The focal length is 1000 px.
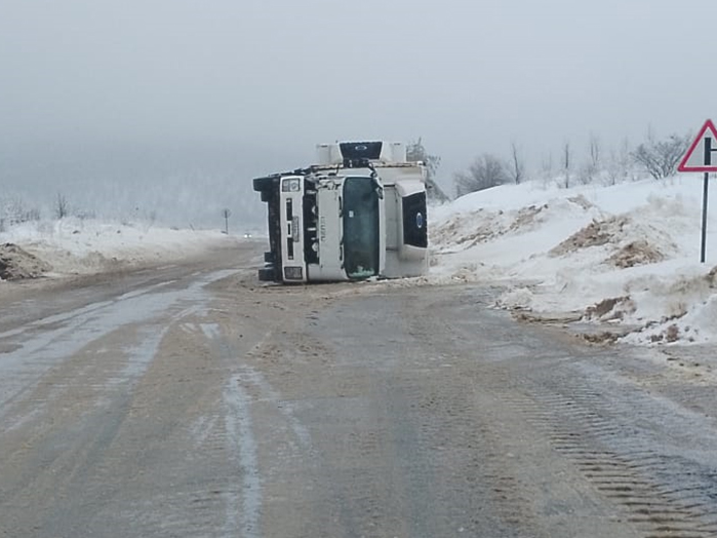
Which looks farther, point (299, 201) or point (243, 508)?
point (299, 201)

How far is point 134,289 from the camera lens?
21679mm

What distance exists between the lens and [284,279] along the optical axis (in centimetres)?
2110

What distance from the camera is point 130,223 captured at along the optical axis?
73891mm

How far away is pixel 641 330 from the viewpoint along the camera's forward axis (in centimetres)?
1124

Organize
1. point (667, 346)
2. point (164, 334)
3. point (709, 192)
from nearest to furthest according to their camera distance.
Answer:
point (667, 346), point (164, 334), point (709, 192)

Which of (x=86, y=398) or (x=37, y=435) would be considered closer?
(x=37, y=435)

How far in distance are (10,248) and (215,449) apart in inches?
1019

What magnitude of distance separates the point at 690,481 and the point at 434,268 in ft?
60.8

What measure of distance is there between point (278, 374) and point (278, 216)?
37.3 ft

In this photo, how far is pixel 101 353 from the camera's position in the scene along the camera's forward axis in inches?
436

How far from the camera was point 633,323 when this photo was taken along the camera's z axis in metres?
12.1

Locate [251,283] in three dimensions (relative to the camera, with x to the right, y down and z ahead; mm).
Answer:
(-2437, 340, 22808)

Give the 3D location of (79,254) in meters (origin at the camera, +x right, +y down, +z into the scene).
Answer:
(-9.92, -0.53, 35.52)

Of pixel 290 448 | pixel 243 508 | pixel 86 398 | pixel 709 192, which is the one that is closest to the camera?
pixel 243 508

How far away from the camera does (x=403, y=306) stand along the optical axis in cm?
1579

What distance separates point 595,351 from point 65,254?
2728 cm

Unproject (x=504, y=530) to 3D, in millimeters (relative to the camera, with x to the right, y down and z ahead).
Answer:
(717, 1285, 4907)

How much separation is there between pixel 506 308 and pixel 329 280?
6623 mm

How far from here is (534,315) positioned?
540 inches

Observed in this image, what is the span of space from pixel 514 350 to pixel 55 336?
19.6 ft

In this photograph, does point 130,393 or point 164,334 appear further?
point 164,334

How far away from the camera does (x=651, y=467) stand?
5.92 metres
